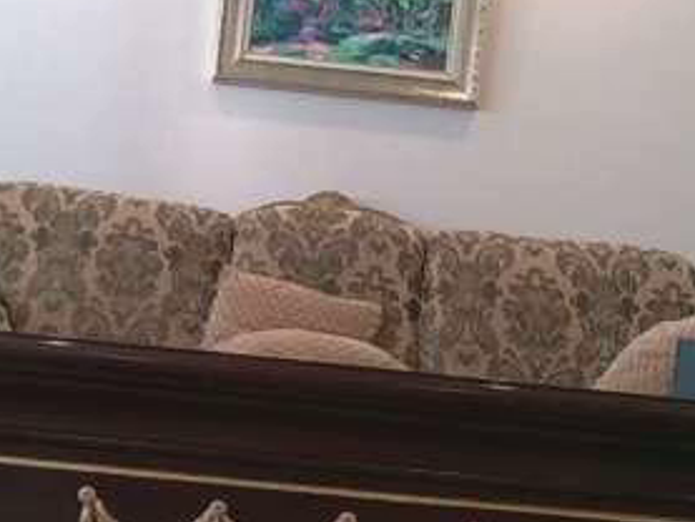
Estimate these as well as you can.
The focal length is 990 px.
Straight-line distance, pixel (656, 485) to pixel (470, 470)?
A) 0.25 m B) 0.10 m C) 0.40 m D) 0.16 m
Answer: D)
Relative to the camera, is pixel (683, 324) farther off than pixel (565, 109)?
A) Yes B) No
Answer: B)
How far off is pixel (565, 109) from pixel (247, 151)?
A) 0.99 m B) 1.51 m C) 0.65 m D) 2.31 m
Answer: A)
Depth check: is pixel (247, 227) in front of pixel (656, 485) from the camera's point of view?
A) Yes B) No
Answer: B)
